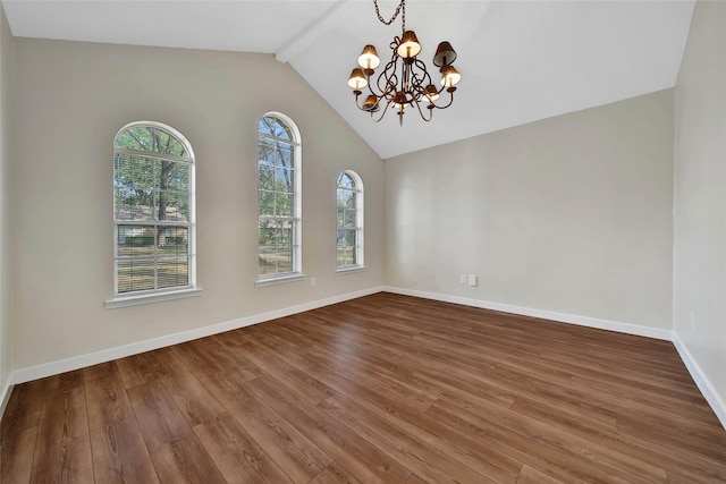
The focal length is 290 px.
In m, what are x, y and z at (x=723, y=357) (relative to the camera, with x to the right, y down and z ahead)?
(2.12, 0.68, 1.69)

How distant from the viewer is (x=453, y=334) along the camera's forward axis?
10.4 feet

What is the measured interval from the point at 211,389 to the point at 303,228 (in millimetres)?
2414

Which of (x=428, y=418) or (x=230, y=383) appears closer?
(x=428, y=418)

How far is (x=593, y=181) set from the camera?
11.1 ft

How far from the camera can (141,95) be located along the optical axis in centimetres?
276

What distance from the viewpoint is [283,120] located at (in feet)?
13.1

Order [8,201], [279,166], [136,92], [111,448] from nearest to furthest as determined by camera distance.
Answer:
[111,448] < [8,201] < [136,92] < [279,166]

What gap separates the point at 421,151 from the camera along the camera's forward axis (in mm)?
4938

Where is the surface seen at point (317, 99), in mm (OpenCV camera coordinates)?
(-687, -2136, 4293)

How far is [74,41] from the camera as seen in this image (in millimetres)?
2430

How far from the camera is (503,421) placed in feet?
5.65

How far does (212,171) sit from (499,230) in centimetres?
380

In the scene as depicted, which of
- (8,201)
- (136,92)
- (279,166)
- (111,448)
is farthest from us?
(279,166)

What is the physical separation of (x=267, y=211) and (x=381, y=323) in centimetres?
209

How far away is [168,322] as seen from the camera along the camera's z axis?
293 centimetres

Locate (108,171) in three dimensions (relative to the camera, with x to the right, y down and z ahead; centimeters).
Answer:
(-230, -64, 260)

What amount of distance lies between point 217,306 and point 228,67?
110 inches

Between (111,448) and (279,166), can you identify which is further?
(279,166)

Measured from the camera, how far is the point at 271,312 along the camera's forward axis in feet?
12.3

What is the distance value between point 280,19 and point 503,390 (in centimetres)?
390

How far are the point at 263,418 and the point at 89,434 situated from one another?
3.16 ft
